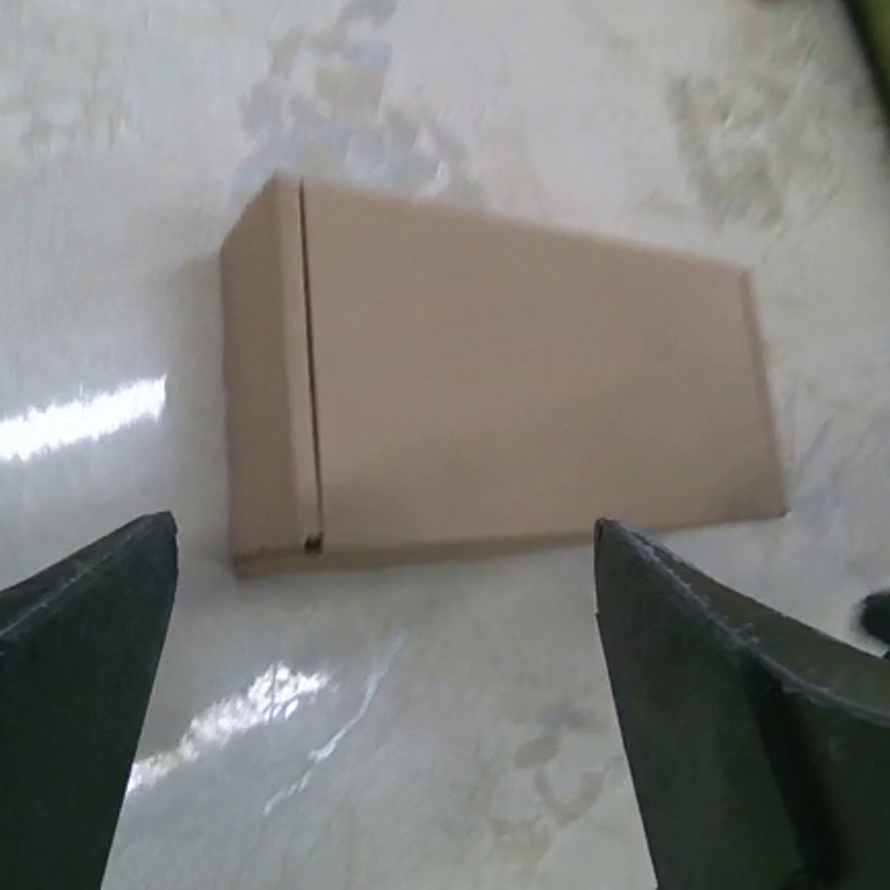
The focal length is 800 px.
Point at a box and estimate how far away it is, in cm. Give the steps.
Position in the image: (457, 381)
Opposite edges: (481, 213), (510, 547)
Size in pixels = √((510 - 481)² + (547 - 213)²) = 335 px
True size ≈ 9.2 cm
Depth = focal length · true size / size in pixels = 800 · 9.2 / 335 = 22.0 cm
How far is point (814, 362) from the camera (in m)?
0.396
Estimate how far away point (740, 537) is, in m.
0.338
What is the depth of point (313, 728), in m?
0.223
